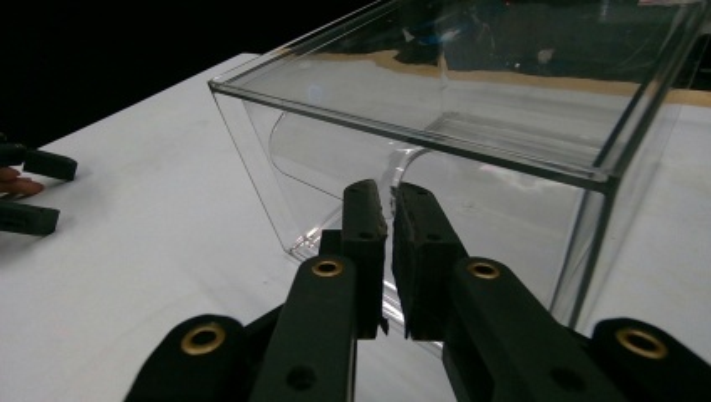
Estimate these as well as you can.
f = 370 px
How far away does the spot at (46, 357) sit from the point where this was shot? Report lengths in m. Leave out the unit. 0.205
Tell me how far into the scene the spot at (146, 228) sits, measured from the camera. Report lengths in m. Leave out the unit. 0.282
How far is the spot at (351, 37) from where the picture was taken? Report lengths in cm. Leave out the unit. 20.5
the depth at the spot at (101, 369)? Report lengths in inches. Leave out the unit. 7.5
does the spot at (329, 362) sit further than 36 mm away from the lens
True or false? true
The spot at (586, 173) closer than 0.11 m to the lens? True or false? true
